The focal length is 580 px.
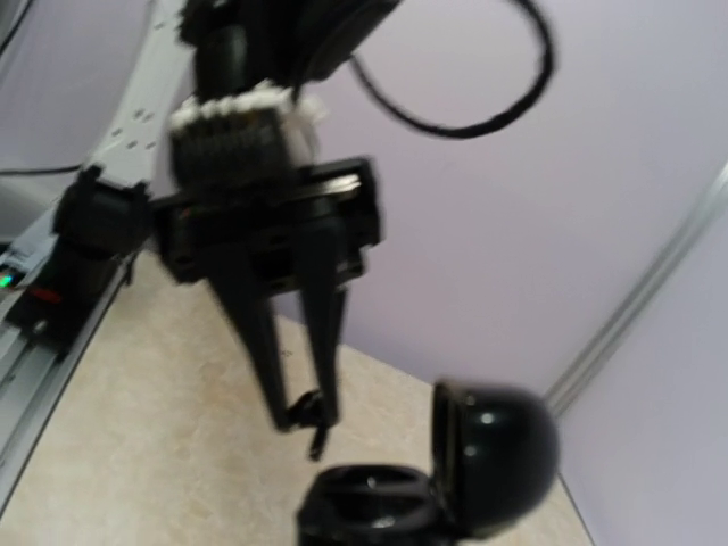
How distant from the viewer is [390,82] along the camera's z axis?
0.738 meters

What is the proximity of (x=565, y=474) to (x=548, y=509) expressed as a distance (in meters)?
0.162

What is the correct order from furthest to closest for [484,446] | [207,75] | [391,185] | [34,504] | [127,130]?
[391,185] → [127,130] → [34,504] → [207,75] → [484,446]

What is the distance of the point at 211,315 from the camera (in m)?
0.715

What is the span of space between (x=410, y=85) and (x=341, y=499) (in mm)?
721

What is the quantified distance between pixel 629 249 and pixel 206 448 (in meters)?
0.720

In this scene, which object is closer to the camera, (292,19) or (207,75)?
(292,19)

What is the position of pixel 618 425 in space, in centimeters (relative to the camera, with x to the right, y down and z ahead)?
(41.2, 24.2, 85.8)

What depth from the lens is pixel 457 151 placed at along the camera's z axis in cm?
78.9

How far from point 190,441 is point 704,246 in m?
0.815

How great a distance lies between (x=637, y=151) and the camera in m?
0.816

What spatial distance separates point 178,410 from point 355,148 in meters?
0.416

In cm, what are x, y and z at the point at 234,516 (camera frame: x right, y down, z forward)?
(-10.5, 20.8, 46.7)

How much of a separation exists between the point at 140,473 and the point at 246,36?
0.357 m

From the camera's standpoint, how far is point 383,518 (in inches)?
2.98

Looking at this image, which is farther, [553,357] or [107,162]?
[553,357]

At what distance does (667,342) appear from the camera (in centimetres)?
84.4

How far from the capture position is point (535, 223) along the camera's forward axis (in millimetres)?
851

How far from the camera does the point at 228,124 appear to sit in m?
0.156

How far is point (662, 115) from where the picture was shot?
2.603 feet

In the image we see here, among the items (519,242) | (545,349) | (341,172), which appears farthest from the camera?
(545,349)

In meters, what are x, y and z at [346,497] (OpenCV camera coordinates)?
(-0.002, 0.033, 0.083)
